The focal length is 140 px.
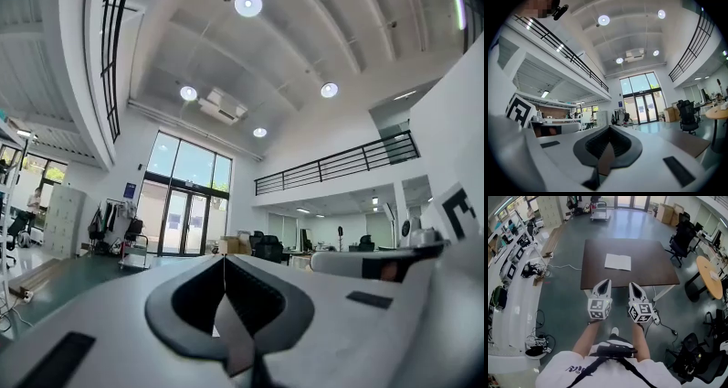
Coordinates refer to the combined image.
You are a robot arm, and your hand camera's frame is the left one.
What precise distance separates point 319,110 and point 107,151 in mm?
7318

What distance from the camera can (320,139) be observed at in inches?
184.50

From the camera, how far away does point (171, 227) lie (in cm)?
438.1

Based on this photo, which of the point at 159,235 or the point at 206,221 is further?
the point at 206,221

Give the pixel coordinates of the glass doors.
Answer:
(184,214)

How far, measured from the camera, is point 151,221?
390.2 cm

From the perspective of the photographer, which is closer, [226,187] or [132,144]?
[132,144]

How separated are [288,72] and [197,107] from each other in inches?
141.46

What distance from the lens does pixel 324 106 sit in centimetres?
461.1

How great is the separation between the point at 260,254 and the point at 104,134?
3.910 m

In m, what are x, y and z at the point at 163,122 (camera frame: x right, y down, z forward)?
(-2.781, -2.580, 4.079)

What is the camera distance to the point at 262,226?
698.2cm

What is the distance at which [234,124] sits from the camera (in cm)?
609.1

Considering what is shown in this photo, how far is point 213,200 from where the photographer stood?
5.720 metres

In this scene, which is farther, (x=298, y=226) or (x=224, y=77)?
(x=298, y=226)

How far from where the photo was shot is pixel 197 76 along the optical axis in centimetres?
366.5

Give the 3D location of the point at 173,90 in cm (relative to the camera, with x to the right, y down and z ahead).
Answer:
(-247.7, -388.3, 396.0)

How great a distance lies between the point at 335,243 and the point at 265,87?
8.940 metres
